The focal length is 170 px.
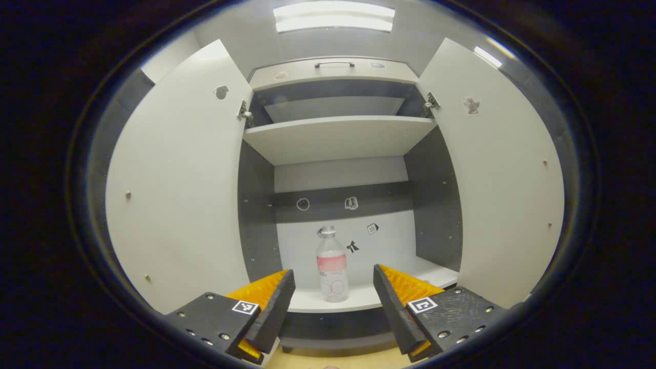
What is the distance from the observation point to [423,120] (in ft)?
1.157

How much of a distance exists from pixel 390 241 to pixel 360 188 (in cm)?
25.8

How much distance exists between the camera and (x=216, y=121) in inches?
8.78

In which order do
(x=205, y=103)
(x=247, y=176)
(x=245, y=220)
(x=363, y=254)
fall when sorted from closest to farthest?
(x=205, y=103)
(x=245, y=220)
(x=247, y=176)
(x=363, y=254)

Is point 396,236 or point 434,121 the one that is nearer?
point 434,121

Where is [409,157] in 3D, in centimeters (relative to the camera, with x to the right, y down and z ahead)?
(31.1, -12.8, 56.3)

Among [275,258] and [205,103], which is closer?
[205,103]

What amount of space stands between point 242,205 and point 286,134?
0.226m

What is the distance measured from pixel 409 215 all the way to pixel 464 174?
0.342 m

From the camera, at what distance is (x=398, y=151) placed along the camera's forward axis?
57.0cm

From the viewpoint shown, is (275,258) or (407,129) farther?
(275,258)

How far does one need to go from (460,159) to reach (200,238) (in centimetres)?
52.2

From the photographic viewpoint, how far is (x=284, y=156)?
531 millimetres

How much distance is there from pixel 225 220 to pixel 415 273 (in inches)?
20.76

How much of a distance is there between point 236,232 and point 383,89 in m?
0.589

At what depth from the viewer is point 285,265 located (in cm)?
54.4

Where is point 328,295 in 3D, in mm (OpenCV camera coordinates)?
(1, 276, 292)

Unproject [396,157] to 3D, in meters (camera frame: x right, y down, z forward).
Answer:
(0.278, -0.137, 0.620)

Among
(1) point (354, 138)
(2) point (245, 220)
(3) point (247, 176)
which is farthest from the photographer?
(1) point (354, 138)

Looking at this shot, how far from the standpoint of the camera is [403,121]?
0.358m

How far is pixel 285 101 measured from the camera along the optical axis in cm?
44.9

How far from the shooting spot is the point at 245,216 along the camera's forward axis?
0.337 meters

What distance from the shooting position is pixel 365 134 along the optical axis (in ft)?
1.397
